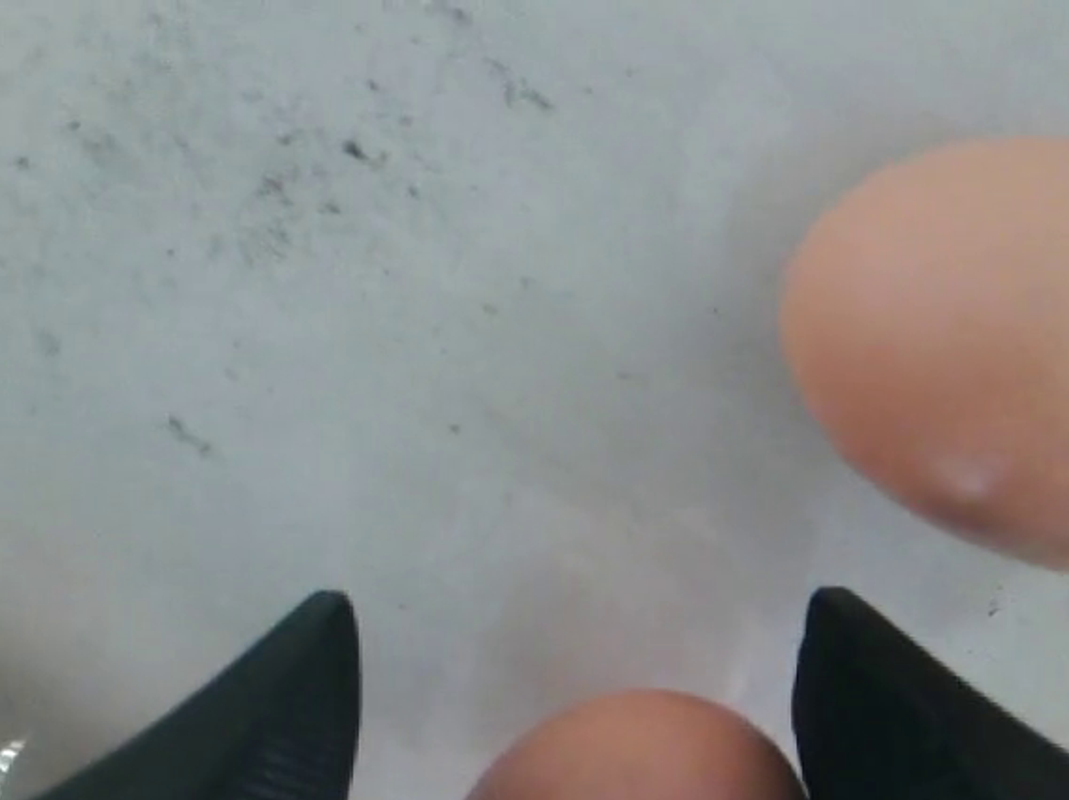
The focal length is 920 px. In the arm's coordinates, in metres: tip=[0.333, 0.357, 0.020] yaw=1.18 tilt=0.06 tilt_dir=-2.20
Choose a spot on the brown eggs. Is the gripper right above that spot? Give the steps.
Brown eggs: pixel (634, 799)
Where the gripper would land: (586, 657)
Error right in the image ≈ 0.006 m
Error up in the image ≈ -0.001 m
Image right, in the arm's axes = (cos(yaw), sin(yaw)) = (cos(1.18), sin(1.18)) = (0.381, 0.925)
Image up, in the arm's axes = (-sin(yaw), cos(yaw)) = (-0.925, 0.381)
Move = error right × image right + error up × image up = 0.006 × (0.381, 0.925) + (-0.001) × (-0.925, 0.381) = (0.003, 0.005) m
New position = tip + move = (0.333, 0.357) + (0.003, 0.005) = (0.336, 0.362) m
Distance to move = √(0.003² + 0.005²) = 0.006 m
Lined up (within 0.02 m)? 0.006 < 0.02, so yes
